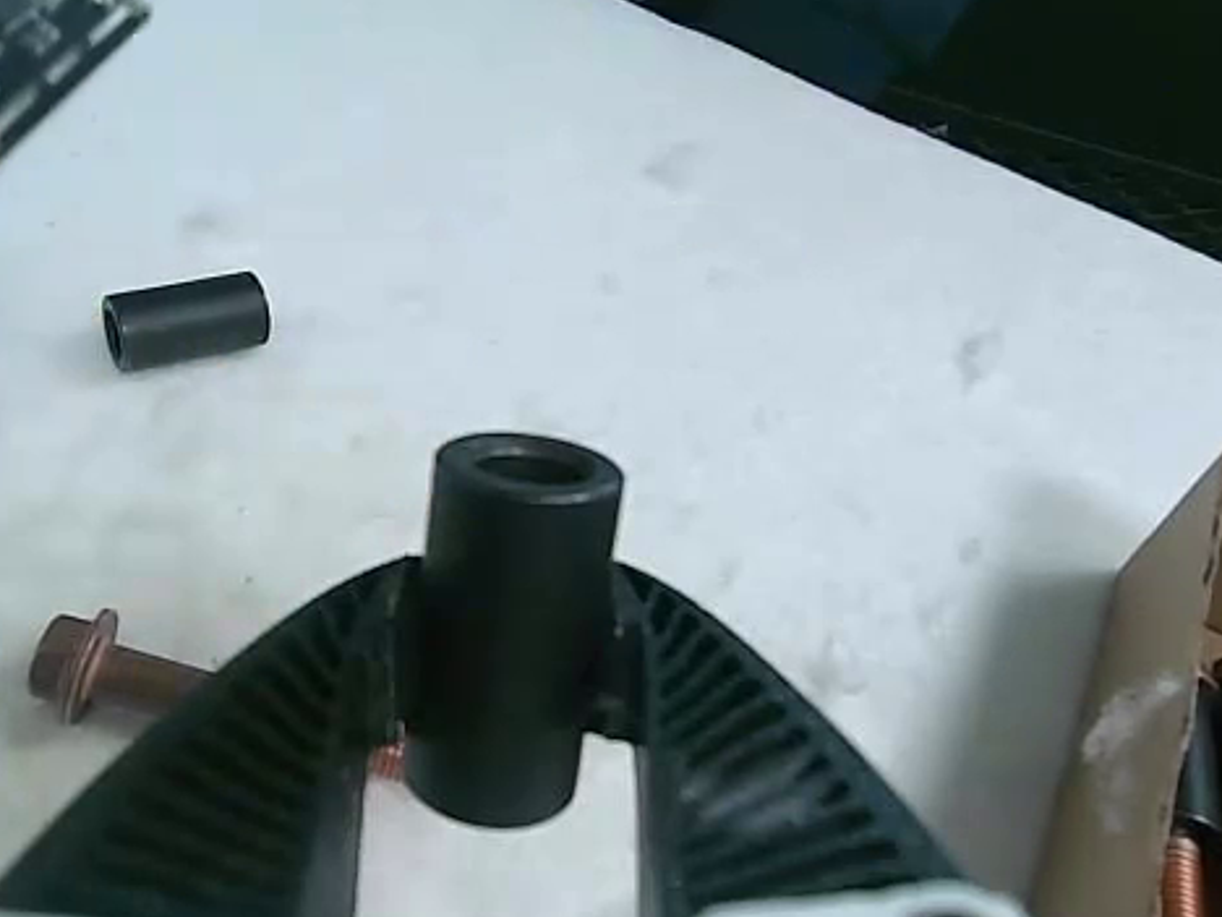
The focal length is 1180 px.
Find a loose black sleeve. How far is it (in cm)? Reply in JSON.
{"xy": [184, 322], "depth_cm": 26.1}
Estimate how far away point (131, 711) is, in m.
0.212
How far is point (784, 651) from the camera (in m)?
0.251
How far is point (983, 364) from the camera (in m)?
0.335
